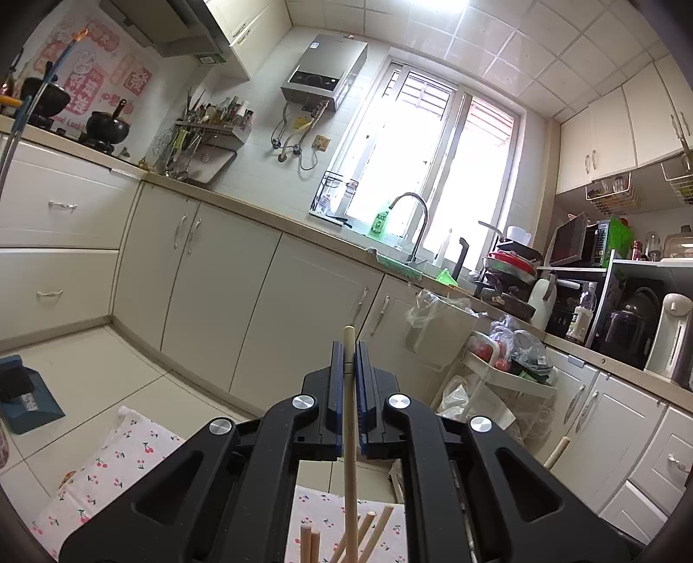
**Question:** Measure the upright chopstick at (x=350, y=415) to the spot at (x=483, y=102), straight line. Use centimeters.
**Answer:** 220 cm

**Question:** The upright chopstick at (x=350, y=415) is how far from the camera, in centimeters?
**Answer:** 11 cm

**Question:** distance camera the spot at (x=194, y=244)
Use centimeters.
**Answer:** 90 cm

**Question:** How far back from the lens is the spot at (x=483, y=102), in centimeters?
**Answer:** 146 cm

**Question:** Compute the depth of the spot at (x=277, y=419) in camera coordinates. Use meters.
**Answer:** 0.07 m

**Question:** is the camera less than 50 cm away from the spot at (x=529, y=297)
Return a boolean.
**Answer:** false

